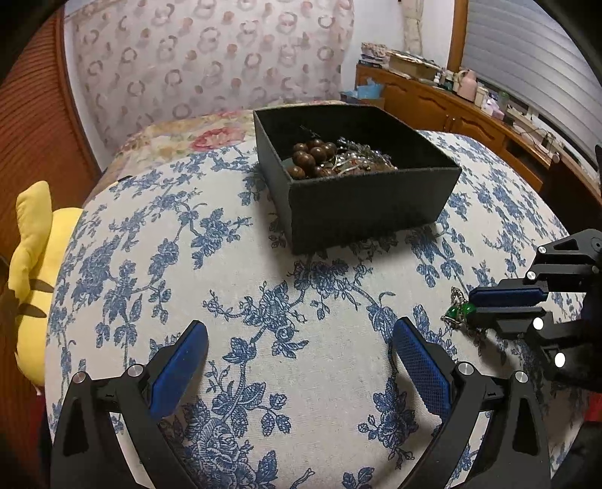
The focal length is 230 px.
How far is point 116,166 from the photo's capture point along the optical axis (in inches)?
28.83

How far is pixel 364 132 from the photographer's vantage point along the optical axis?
21.5cm

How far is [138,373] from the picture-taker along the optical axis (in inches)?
2.39

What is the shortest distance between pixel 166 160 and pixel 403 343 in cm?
99.6

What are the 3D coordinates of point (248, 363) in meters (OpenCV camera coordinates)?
(-0.027, 0.056, 0.109)

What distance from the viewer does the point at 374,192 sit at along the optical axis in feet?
0.403

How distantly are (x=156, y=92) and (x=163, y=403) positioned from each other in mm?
2081

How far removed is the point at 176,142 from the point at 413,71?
5.325 feet

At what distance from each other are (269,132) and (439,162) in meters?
0.149

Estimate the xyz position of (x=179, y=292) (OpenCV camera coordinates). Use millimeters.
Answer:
(-77, 23, 132)

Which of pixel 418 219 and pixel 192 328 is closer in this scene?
pixel 192 328

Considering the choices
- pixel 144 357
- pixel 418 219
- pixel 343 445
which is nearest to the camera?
pixel 343 445

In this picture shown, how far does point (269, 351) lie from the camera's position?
11.3cm

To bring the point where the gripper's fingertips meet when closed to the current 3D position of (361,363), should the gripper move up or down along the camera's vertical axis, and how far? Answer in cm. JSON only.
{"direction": "down", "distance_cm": 2.2}

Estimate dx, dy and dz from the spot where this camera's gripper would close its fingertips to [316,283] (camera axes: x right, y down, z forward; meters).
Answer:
(0.010, -0.018, 0.008)

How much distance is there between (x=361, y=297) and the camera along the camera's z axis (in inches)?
5.22

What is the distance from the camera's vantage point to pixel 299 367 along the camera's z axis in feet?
0.355

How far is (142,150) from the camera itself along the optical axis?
2.616 feet

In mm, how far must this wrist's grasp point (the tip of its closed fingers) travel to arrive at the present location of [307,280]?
22

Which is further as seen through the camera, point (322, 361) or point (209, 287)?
point (209, 287)

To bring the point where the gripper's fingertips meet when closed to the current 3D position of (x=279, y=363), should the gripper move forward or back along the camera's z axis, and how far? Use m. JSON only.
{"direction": "back", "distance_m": 0.021}

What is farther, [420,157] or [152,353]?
[420,157]

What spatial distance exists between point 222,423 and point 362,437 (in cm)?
6.9

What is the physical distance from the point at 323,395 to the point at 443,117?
1.648m

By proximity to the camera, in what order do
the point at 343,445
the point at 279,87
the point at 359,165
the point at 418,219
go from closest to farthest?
the point at 343,445 → the point at 418,219 → the point at 359,165 → the point at 279,87

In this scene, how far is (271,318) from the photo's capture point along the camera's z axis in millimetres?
124

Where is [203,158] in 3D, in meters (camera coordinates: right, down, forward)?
(-0.110, -0.111, 0.230)
